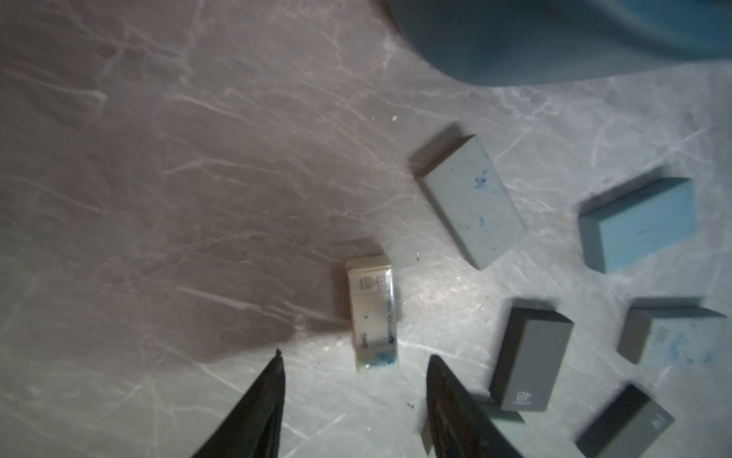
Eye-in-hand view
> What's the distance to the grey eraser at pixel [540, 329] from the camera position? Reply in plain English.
Roughly 11.3 cm.
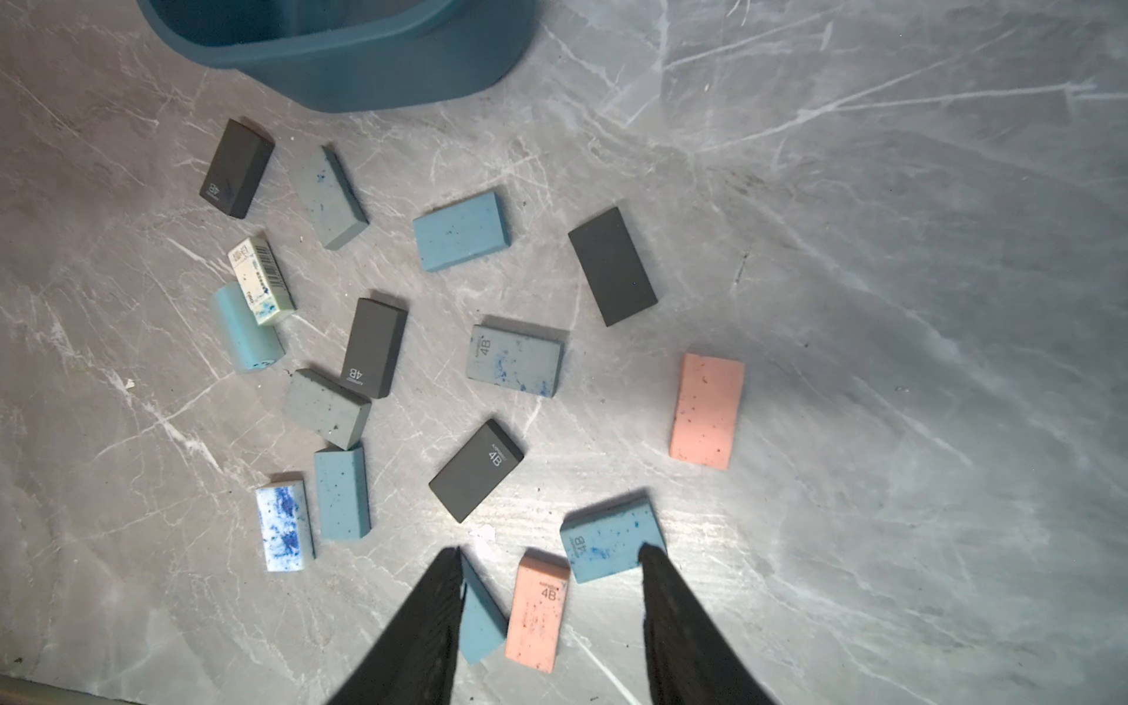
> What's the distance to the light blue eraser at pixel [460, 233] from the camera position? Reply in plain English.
Roughly 19.1 cm.
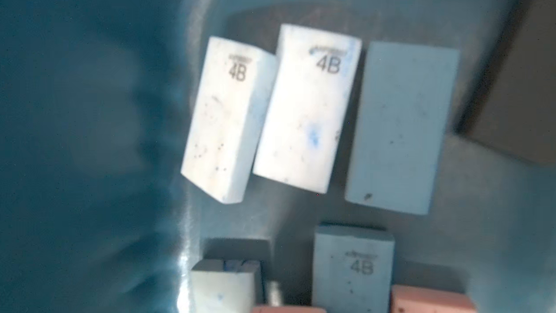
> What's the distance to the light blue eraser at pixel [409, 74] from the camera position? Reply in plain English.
Roughly 8.3 cm.
